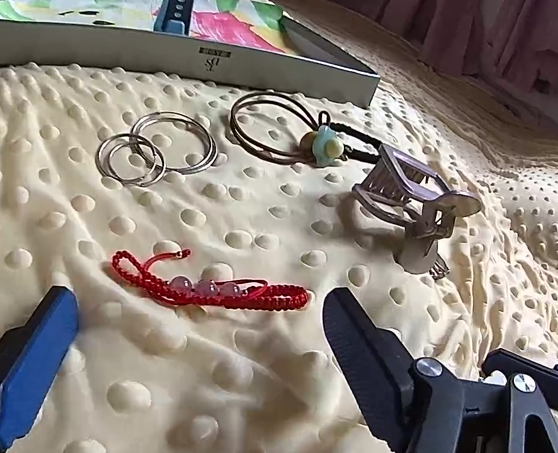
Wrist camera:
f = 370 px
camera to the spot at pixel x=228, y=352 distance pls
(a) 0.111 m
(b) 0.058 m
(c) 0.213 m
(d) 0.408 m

(a)

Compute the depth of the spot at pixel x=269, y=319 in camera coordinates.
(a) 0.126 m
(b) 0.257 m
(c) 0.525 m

(a)

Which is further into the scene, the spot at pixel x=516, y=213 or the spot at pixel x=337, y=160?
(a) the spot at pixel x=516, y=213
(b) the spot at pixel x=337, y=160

(a)

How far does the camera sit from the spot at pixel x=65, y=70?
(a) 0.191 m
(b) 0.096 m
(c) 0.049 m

(a)

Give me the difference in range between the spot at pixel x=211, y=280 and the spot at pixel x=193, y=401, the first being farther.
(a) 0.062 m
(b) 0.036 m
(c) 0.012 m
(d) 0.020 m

(b)

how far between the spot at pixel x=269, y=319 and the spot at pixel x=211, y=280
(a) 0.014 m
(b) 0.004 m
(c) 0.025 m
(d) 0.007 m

(c)

